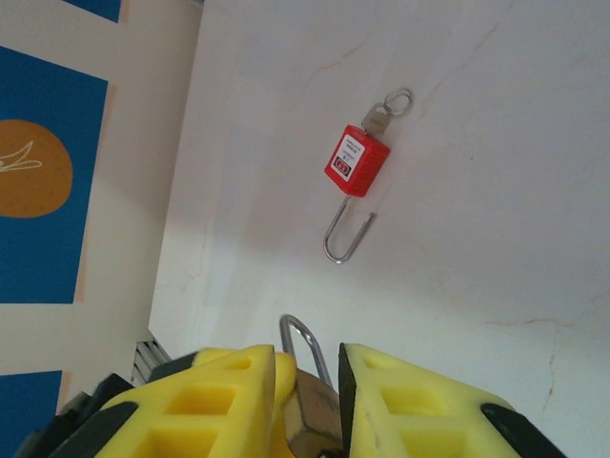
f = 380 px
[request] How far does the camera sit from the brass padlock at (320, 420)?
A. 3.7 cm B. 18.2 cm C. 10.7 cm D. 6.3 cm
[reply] C
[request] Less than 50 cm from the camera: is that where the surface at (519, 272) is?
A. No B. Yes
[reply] B
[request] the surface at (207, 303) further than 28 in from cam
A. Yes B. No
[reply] B
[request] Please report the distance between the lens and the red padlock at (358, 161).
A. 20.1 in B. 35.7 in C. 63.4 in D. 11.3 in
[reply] D
